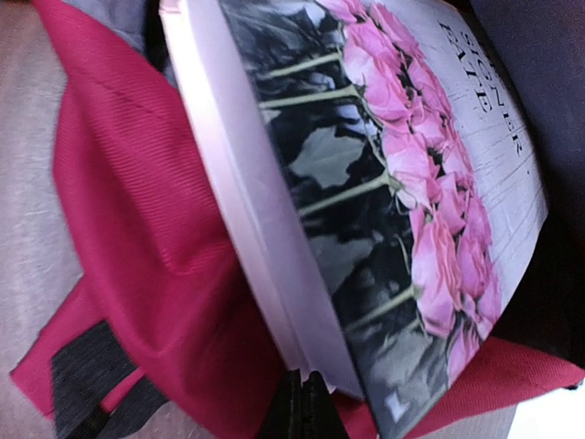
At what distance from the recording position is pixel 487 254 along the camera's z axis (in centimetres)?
10.8

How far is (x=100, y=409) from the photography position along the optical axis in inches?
3.41

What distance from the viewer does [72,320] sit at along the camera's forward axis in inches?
3.55

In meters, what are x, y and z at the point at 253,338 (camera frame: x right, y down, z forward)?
(-0.017, 0.048, 0.115)

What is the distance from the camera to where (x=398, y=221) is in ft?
0.259

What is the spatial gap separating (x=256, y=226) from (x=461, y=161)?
0.266 feet

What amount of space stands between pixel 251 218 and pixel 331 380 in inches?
2.07

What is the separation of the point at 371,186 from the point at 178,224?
0.062 m

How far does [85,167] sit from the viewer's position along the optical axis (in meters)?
0.087

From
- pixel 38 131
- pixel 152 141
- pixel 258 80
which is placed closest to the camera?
pixel 258 80

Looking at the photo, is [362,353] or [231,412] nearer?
[362,353]

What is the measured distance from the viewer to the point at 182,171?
0.092 m

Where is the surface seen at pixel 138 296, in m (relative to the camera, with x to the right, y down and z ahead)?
(-0.052, 0.026, 0.091)

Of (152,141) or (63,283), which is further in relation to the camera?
(63,283)

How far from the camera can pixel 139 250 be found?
95 mm

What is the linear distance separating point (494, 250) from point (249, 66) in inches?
4.60

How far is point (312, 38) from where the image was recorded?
0.251 ft

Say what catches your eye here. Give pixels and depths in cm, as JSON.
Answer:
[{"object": "student bag", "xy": [137, 210], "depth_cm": 9.3}]
